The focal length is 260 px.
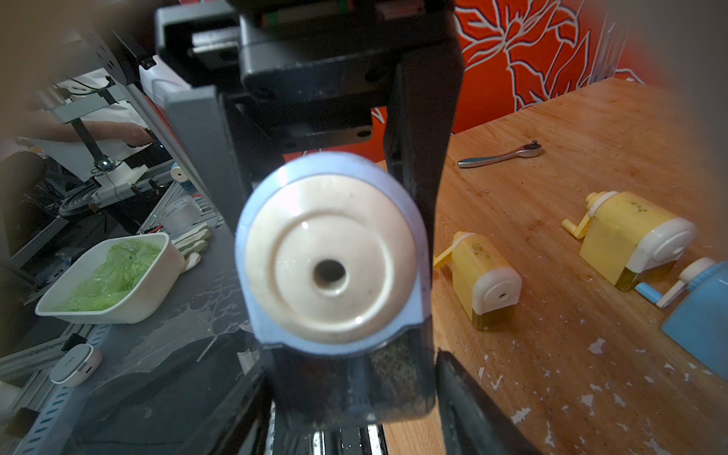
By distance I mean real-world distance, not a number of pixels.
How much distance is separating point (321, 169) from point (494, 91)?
739 millimetres

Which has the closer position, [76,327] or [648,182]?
[648,182]

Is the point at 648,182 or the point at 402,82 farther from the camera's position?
the point at 648,182

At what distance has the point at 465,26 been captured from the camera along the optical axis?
546 mm

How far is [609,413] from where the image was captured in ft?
0.73

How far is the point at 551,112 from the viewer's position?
1.923 ft

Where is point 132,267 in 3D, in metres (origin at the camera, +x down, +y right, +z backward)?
(0.081, -0.422, -0.480)

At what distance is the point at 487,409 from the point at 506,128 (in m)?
0.66

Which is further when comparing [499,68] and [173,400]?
[499,68]

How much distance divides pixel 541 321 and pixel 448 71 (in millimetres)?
313

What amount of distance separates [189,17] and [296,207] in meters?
0.07

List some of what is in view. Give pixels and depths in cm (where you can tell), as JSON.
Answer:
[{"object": "dark see-through tray", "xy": [350, 382]}, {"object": "ratchet wrench", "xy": [499, 156], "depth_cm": 51.3}]

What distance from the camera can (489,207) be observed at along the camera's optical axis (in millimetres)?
434

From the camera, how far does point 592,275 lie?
309 mm

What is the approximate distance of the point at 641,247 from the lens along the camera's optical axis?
0.816ft

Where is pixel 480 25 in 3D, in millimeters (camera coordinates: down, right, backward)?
(-397, 270, -552)

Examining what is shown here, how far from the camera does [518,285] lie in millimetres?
255

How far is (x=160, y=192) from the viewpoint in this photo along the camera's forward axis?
971 mm
